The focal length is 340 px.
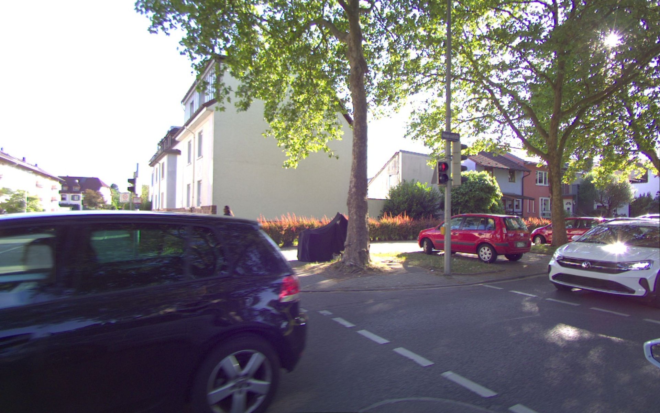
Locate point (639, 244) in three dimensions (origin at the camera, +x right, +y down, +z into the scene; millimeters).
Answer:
(5619, 629, 6199)

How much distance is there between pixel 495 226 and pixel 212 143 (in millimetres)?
14891

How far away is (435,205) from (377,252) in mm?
15547

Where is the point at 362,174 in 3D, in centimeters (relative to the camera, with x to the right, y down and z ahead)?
(84, -94, 957)

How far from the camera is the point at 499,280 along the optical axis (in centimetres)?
770

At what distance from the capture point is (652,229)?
7072 millimetres

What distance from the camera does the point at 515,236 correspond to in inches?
414

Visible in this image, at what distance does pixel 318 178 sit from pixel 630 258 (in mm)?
18107

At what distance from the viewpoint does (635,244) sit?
6.23 metres

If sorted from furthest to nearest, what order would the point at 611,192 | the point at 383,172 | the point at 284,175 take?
the point at 611,192
the point at 383,172
the point at 284,175

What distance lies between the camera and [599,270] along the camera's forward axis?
6.03 meters

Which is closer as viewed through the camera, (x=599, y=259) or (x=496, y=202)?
(x=599, y=259)

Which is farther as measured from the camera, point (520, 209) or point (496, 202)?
point (520, 209)

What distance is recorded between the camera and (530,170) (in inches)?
1390

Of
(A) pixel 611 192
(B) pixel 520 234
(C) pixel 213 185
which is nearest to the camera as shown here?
(B) pixel 520 234

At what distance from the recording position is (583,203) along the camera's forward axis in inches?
1394

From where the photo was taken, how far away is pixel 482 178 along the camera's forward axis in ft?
80.0

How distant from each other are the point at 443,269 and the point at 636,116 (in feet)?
51.2

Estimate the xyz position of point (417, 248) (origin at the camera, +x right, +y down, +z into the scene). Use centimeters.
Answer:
(327, 147, 1309)

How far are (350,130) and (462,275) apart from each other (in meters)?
4.77

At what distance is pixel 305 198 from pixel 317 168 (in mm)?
2148

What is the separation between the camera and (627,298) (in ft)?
20.4

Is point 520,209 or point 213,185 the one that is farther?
point 520,209
